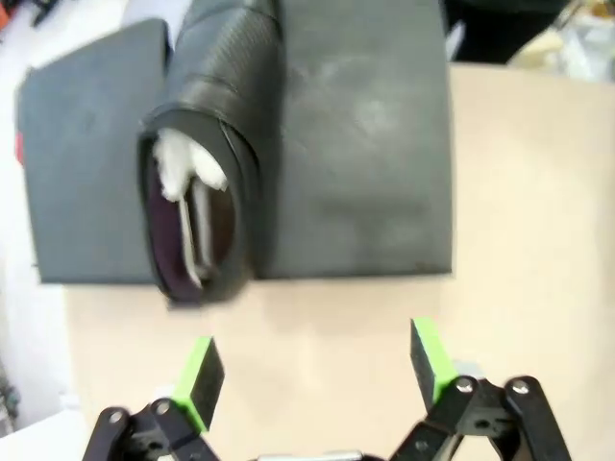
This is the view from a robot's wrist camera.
Work out how far the stand located at [375, 144] is from the camera's viewpoint. Measure in inches. Leave out the unit.
9.8

Checking: how far is the stand located at [375, 144] from the spot at pixel [156, 33]? Measure in inches. Leave out the unit.
8.4

Could you tell me how far apart the spot at pixel [147, 210] and the spot at pixel [62, 443] really are? Measure in inches. Leave out the unit.
62.2

